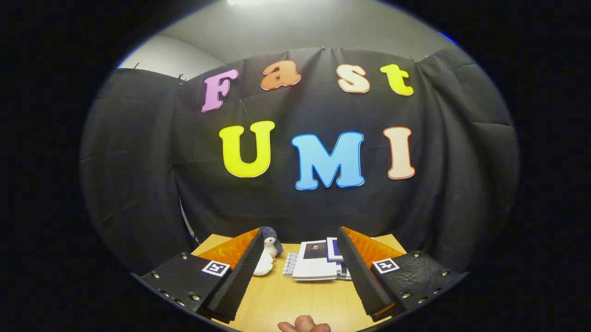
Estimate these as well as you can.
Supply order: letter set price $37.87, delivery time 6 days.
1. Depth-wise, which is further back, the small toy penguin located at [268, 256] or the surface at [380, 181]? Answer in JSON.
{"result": "surface at [380, 181]"}
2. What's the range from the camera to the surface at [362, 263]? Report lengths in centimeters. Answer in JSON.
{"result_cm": 7.7}
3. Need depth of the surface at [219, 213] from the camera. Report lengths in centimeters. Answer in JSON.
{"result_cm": 83.0}
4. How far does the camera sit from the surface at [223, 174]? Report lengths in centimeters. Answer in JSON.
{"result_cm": 77.9}
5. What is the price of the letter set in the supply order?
The letter set is priced at $37.87.
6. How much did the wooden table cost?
I can't tell that from the image.
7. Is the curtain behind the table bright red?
No, it's black.
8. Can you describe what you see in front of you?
I see a light wooden table with a small penguin-like toy and some books or notebooks on it, with my gripper's two jaws reaching in from either side. Behind the table hangs a dark cloth decorated with large colorful letters. Something skin-toned, possibly fingertips, shows at the bottom edge.
